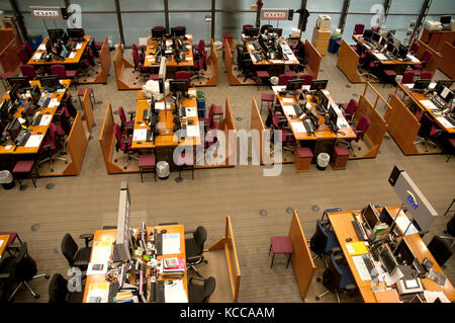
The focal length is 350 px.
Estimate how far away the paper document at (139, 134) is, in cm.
823.4
